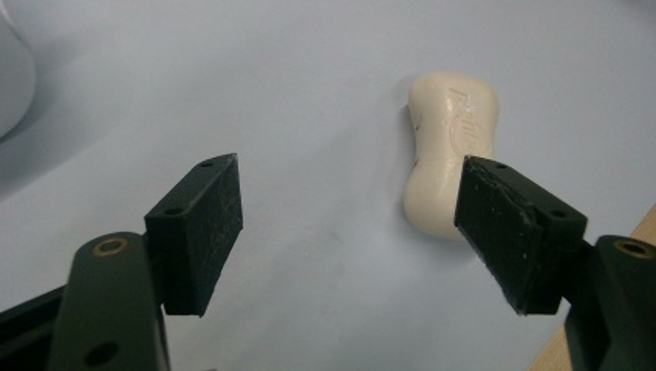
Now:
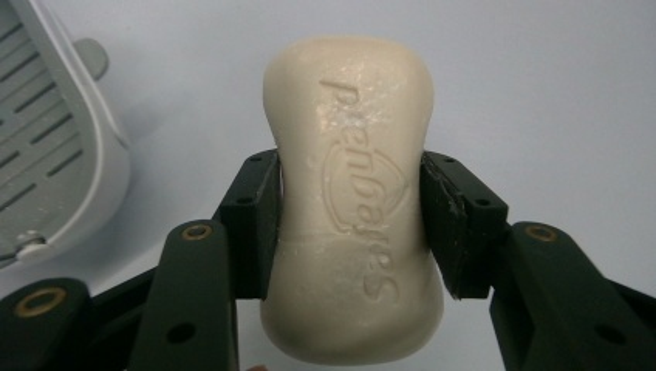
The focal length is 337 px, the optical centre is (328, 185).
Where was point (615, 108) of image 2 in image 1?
[520, 36]
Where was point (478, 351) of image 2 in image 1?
[398, 249]
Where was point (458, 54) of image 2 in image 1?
out of view
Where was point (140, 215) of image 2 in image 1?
[55, 133]
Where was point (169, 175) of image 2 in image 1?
[87, 97]
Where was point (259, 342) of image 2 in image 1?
hidden
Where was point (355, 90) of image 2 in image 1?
moved
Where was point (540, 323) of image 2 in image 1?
on the gripper
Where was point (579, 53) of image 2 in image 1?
out of view
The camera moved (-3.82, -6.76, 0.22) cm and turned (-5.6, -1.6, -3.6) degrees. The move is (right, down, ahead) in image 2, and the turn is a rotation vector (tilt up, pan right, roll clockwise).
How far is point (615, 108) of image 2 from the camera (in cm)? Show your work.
In image 1: (520, 36)
Lens distortion: small
Corrected for the turn = (520, 36) rotated by (5.6, 1.6, 3.6) degrees = (553, 5)
Disparity in y = 5 - 108 = -103 px
Pixels from centre = 5 - 185 = -180 px
Depth = (focal length * move down - pixels from centre * move ahead) / disparity = (337 * (-6.76) - (-180) * 0.22) / (-103) = (-2278.12 - (-39.6)) / (-103) = -2238.52 / (-103) = 21.7 cm
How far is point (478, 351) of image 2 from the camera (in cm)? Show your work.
In image 1: (398, 249)
Lens distortion: small
Corrected for the turn = (398, 249) rotated by (5.6, 1.6, 3.6) degrees = (404, 220)
Disparity in y = 220 - 351 = -131 px
Pixels from centre = 220 - 185 = 35 px
Depth = (focal length * move down - pixels from centre * move ahead) / disparity = (337 * (-6.76) - 35 * 0.22) / (-131) = (-2278.12 - 7.7) / (-131) = -2285.82 / (-131) = 17.4 cm
